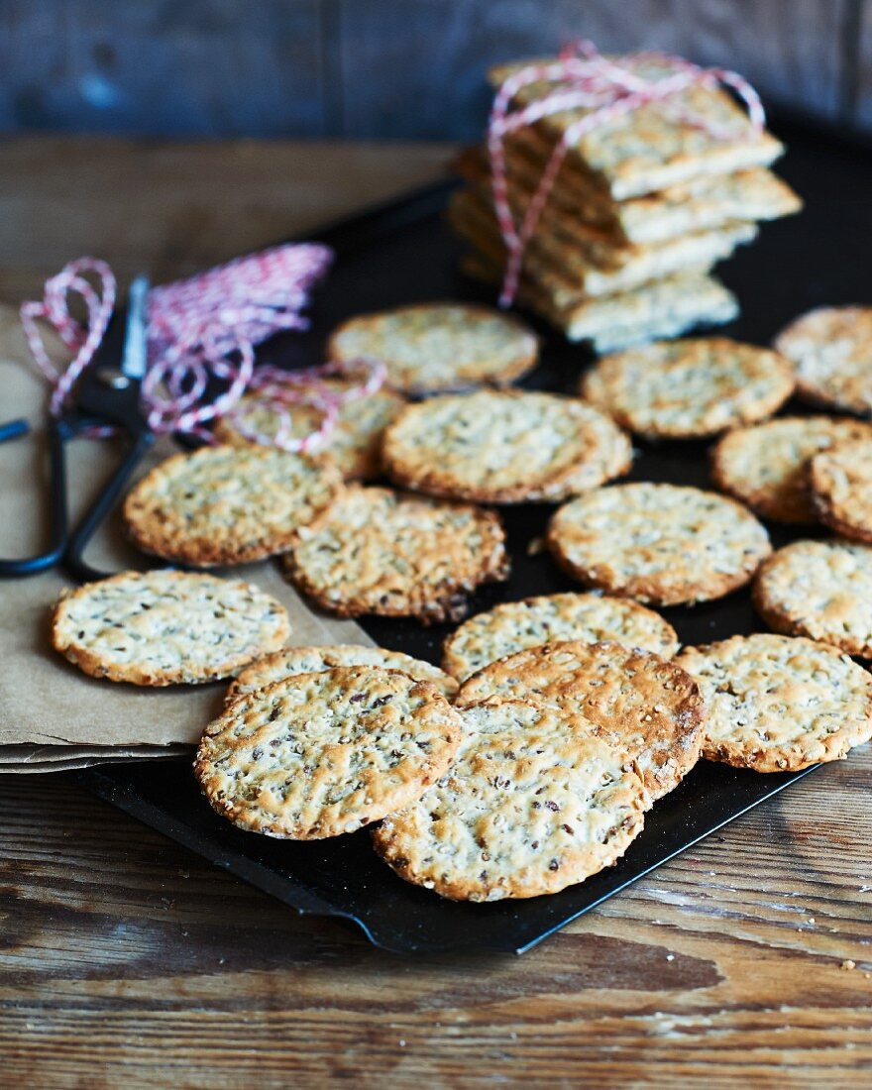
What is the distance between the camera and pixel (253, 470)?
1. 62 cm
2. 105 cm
1
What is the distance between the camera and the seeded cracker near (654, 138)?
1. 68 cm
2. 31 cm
1
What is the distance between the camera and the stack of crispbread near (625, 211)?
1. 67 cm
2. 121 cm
1
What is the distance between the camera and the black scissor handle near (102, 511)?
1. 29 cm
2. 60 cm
2
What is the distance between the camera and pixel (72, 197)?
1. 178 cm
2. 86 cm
2
